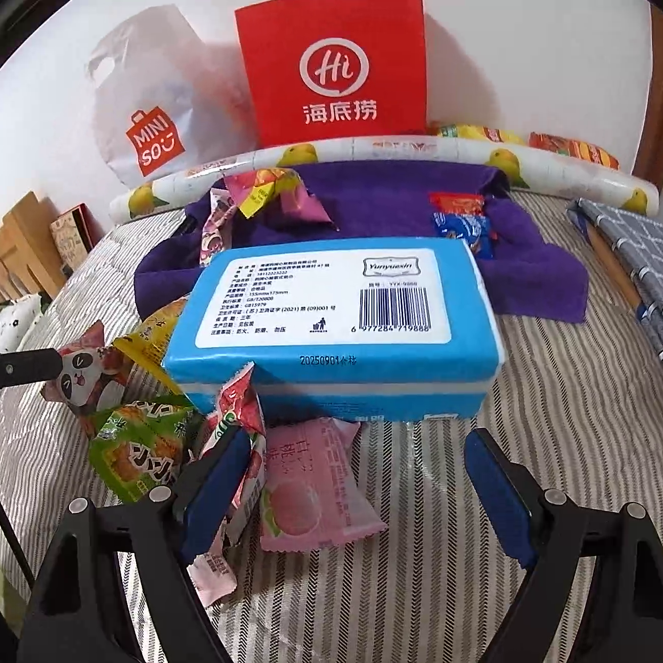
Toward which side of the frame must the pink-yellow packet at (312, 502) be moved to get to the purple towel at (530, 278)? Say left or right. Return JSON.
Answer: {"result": "right"}
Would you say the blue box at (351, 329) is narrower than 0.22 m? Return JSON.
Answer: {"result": true}
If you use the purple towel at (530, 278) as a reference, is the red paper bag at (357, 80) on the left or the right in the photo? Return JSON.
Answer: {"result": "left"}
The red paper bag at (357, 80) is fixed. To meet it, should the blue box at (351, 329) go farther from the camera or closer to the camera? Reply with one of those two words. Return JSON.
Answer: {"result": "farther"}
